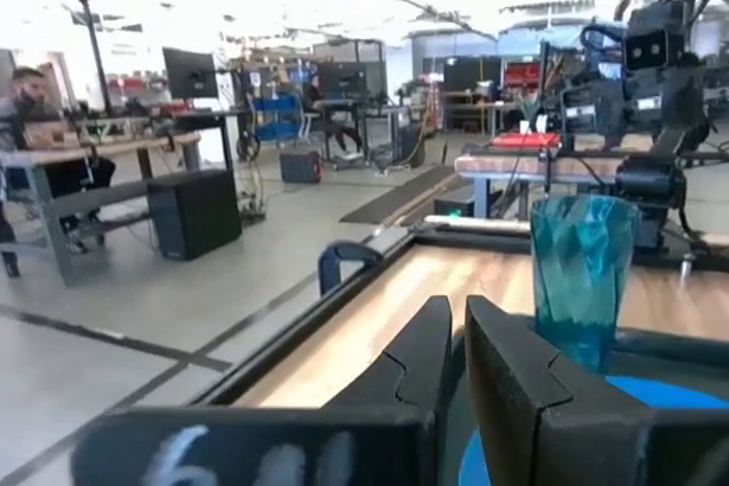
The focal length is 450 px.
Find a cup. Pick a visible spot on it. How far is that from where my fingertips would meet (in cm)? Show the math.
Where the fingertips would meet: pixel (460, 318), depth ≈ 11.0 cm
Cup: pixel (585, 226), depth ≈ 37.4 cm
Ahead = object depth − fingertip depth = 37.4 − 11.0 = 26.4 cm
Right of the fingertips ≈ 12.8 cm
Down from the fingertips ≈ -3.0 cm
Distance = √(ahead² + right² + down²) = √(26.4² + 12.8² + (-3.0)²) = 29.5 cm
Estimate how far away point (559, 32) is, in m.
4.996
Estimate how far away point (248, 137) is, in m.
5.109
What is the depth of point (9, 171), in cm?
292.8
